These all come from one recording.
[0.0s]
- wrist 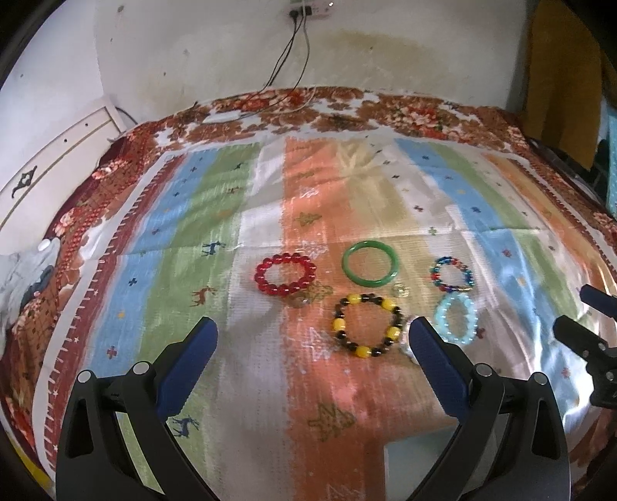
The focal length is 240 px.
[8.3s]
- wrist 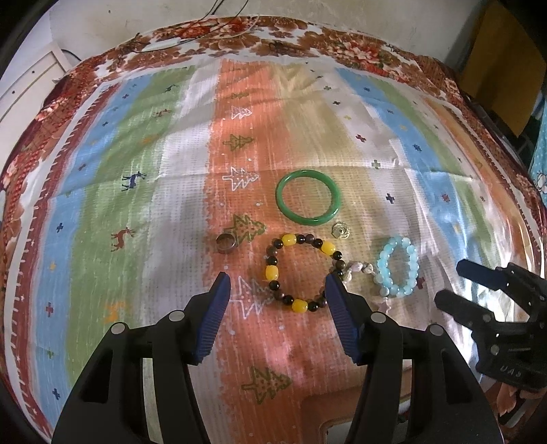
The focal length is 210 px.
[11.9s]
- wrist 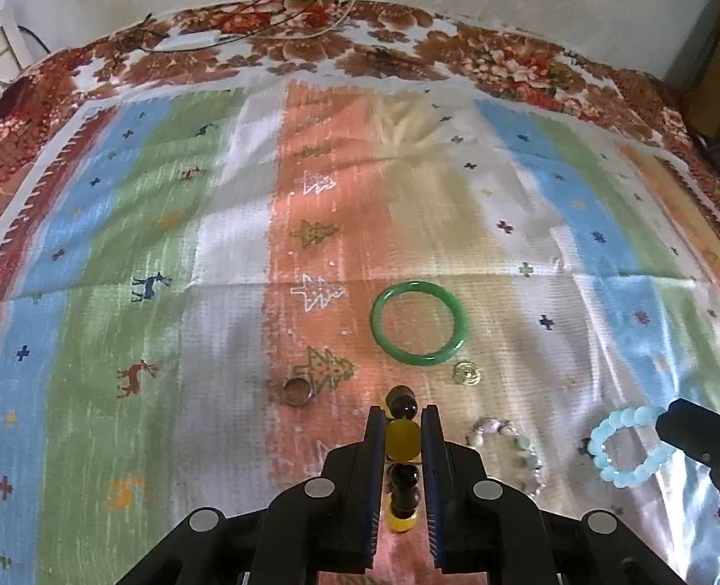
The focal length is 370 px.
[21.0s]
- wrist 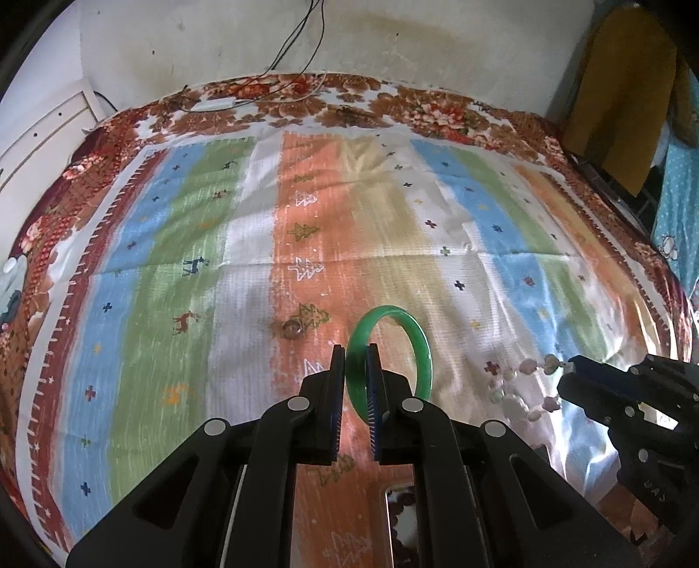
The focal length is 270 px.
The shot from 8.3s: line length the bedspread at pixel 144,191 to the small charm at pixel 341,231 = 23.6 cm
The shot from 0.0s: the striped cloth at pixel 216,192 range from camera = 43.1 cm
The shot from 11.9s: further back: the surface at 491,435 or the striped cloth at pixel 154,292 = The striped cloth at pixel 154,292
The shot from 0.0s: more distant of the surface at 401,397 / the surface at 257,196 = The surface at 257,196
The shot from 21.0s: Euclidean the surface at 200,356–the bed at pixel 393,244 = 27.4 cm
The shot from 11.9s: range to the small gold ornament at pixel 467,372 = 26.1 cm
